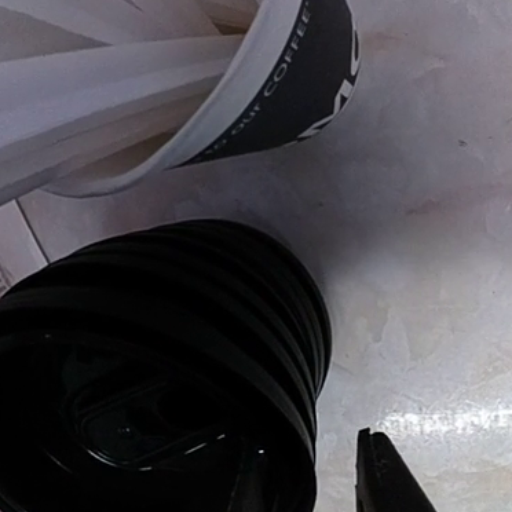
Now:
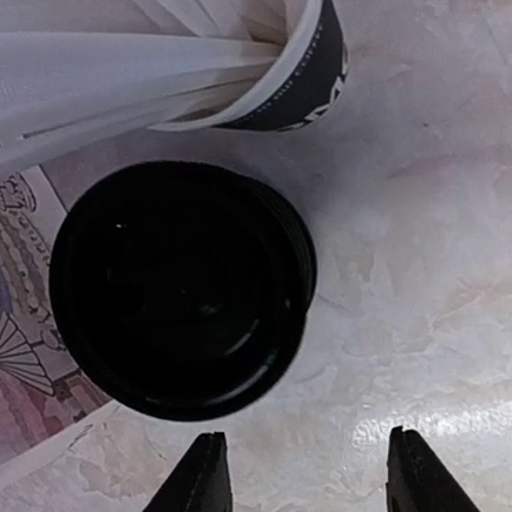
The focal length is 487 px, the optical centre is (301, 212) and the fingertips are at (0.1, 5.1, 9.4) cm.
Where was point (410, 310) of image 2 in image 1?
[430, 378]
